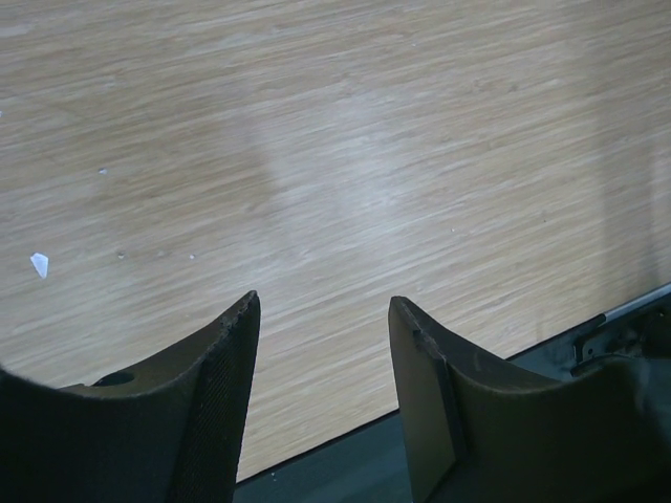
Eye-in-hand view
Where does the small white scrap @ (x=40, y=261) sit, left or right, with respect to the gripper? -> left
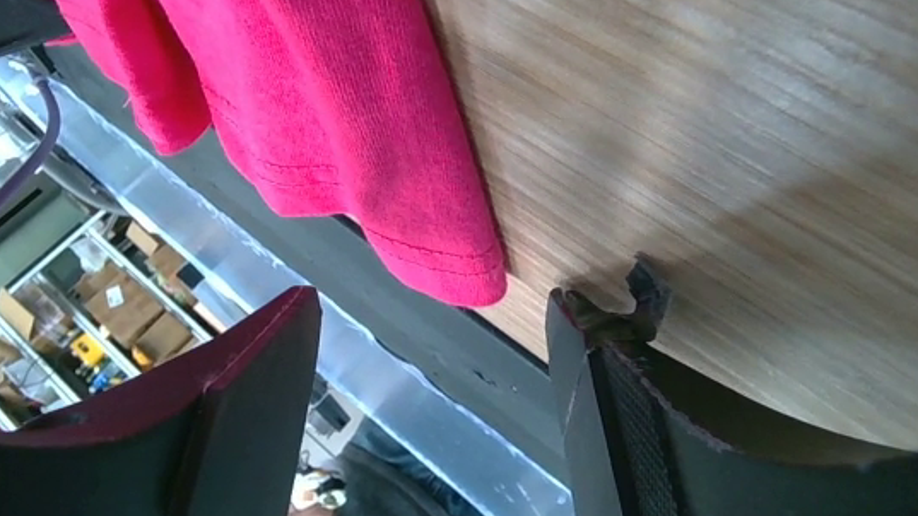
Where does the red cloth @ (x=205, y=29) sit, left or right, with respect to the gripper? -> left
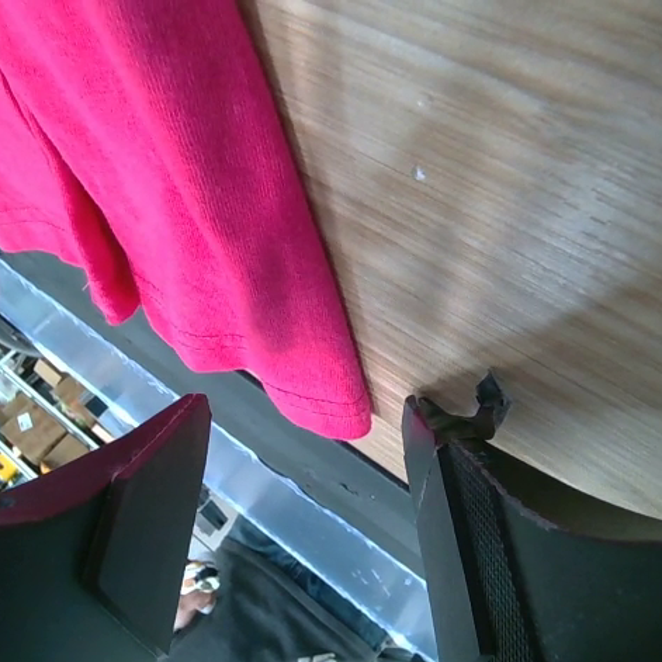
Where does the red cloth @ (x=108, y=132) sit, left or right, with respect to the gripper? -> left
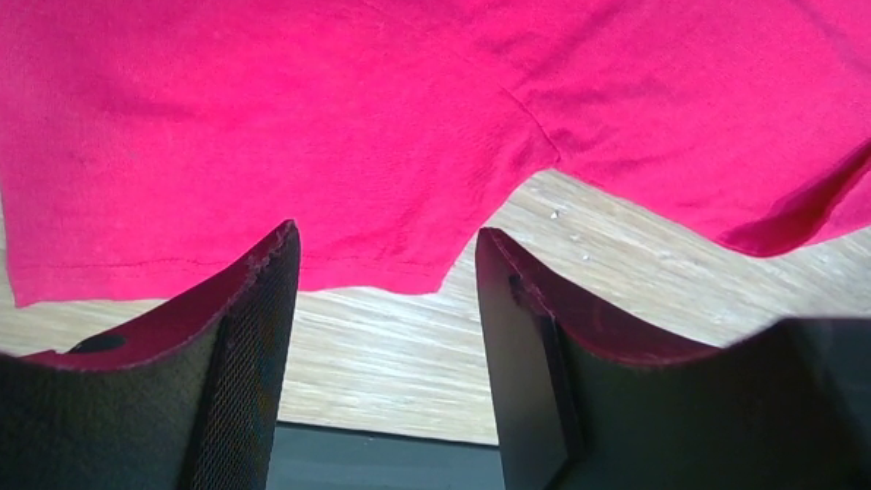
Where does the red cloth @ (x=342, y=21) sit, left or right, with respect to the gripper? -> left
